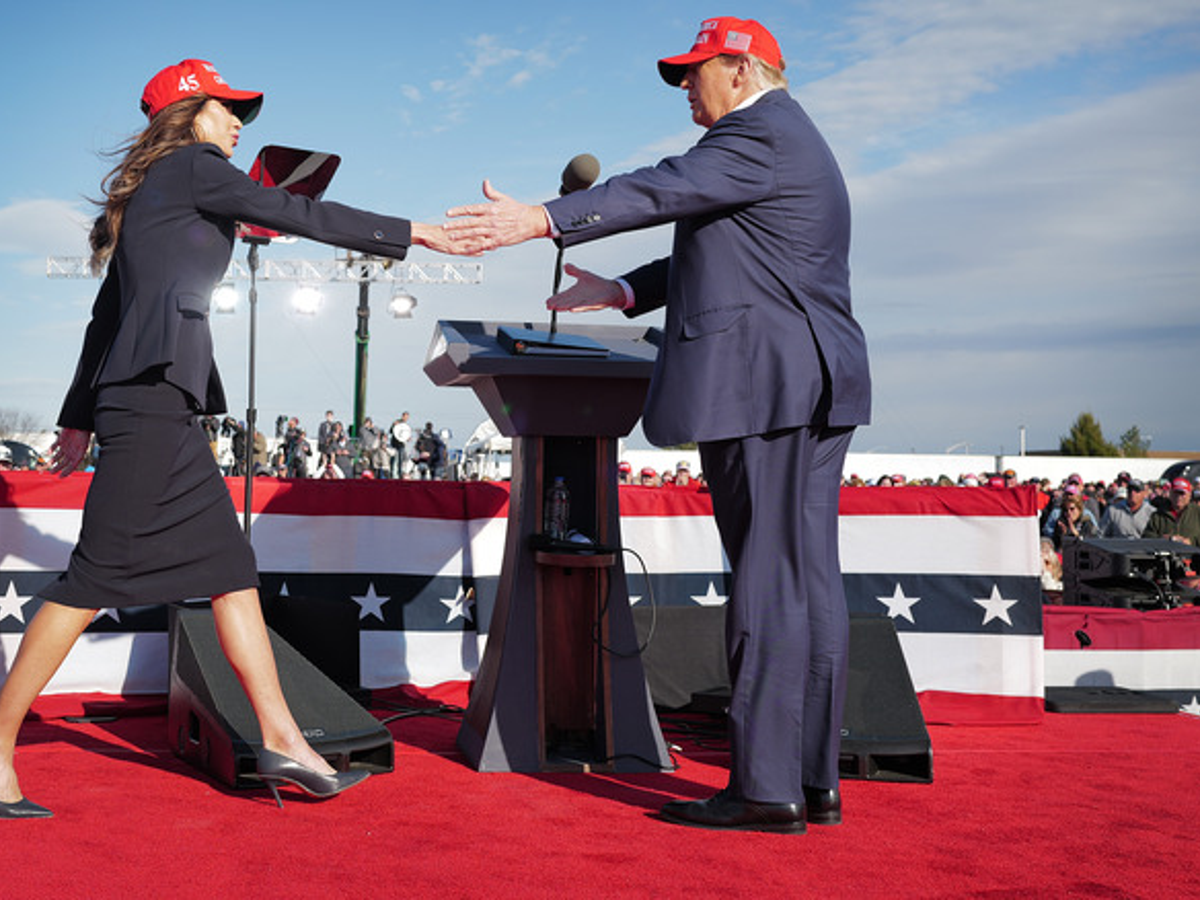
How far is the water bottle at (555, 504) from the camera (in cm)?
342.6
